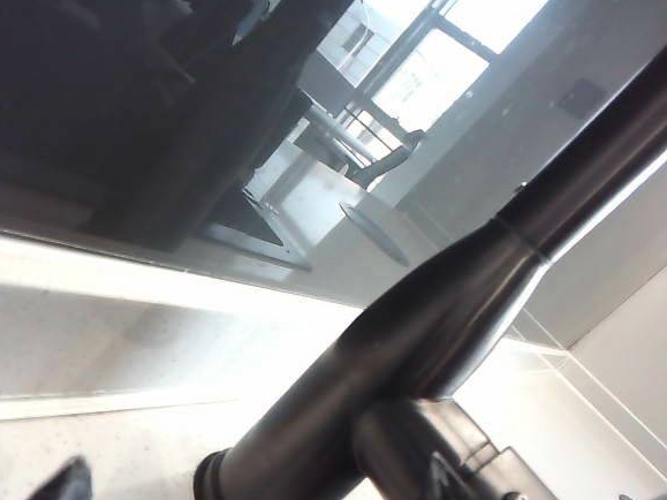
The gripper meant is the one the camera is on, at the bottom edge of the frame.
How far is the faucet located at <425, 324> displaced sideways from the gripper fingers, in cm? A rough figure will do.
right by 5 centimetres

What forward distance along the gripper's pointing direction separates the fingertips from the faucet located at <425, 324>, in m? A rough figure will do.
approx. 0.07 metres

